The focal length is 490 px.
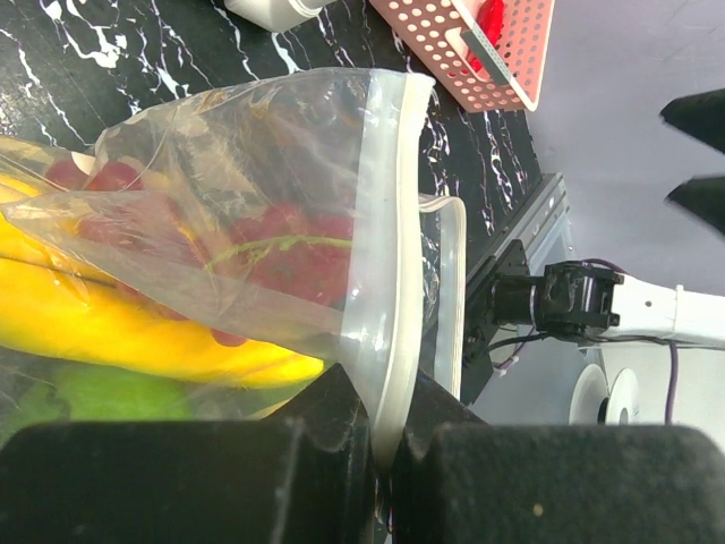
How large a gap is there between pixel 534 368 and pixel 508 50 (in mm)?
452

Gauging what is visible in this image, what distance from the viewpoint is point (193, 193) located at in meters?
0.182

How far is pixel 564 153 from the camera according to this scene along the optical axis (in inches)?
29.86

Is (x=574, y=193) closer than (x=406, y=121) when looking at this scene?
No

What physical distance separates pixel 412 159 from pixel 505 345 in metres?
0.572

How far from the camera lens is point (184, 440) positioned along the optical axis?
0.112 feet

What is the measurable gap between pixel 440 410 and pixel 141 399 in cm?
16.3

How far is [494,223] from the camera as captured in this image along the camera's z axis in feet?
2.089

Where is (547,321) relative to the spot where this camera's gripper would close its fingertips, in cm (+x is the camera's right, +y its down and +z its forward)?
(20.3, 3.6, 38.9)

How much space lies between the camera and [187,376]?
0.644 feet

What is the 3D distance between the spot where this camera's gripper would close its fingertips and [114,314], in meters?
0.111

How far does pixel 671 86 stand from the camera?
618mm

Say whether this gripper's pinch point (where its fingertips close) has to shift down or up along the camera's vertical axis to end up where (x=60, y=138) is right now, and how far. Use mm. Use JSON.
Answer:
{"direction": "up", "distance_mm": 90}

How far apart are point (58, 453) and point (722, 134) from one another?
336 millimetres

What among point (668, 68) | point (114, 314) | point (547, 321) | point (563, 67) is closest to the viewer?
point (114, 314)

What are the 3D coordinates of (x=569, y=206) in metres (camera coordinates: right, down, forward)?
(0.350, -0.110, 0.811)

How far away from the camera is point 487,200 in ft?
2.037

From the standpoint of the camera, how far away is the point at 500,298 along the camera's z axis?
1.967ft

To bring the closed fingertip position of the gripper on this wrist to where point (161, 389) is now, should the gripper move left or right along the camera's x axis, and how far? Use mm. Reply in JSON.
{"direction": "left", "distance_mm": 86}

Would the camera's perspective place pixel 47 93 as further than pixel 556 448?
Yes

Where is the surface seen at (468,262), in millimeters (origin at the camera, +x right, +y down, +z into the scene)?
(129, -12, 589)

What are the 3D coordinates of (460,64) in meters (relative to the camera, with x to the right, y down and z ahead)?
(0.098, -0.207, 0.483)

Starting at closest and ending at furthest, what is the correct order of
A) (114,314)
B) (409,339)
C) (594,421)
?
1. (409,339)
2. (114,314)
3. (594,421)

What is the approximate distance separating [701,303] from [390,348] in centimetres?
53.1

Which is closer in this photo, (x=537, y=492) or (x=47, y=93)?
(x=537, y=492)

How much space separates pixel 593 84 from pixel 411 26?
0.358 m

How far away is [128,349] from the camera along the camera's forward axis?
0.638 feet
